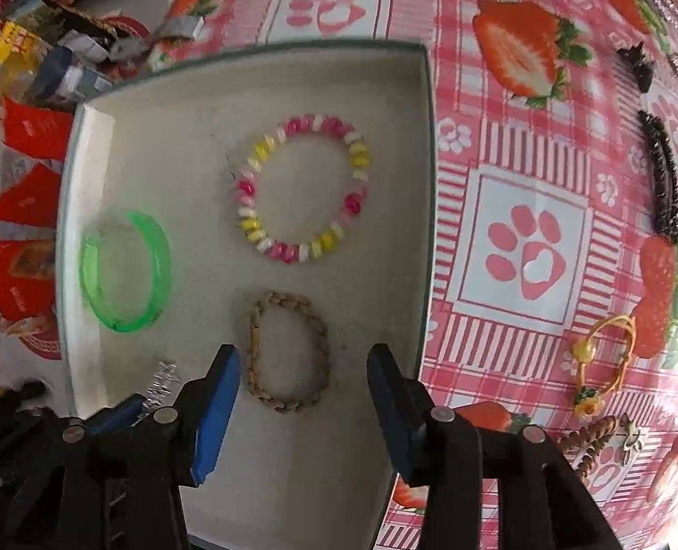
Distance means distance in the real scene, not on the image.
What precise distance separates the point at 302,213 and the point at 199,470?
0.387 ft

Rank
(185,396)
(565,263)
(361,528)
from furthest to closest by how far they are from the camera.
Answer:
(361,528) > (565,263) > (185,396)

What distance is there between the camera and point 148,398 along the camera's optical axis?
0.543 feet

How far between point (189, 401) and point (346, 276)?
91 mm

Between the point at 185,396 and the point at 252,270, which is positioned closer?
the point at 185,396

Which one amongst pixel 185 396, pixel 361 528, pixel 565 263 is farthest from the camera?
pixel 361 528

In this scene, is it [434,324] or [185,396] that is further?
[434,324]

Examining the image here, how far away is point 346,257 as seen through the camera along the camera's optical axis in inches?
5.89

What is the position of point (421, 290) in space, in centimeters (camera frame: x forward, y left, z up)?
(12.3, -3.2, -0.6)

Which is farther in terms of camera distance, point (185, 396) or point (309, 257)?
point (309, 257)

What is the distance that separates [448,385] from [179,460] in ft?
0.431

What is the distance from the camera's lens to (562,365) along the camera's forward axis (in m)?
0.142

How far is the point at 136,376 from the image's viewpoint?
17.6cm

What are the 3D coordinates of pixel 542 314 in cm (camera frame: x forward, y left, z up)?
(14.2, -10.5, -2.0)

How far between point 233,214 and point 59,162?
281 mm

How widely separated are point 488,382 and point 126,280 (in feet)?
0.716

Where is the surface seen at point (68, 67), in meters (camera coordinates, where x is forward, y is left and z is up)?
(0.266, 0.375, 0.303)

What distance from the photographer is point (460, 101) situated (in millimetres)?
141

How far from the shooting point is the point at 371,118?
142mm

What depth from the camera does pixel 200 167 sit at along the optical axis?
0.519ft

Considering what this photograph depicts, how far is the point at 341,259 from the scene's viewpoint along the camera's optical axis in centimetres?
15.0

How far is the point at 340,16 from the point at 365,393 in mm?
210

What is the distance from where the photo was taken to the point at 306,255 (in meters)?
0.148
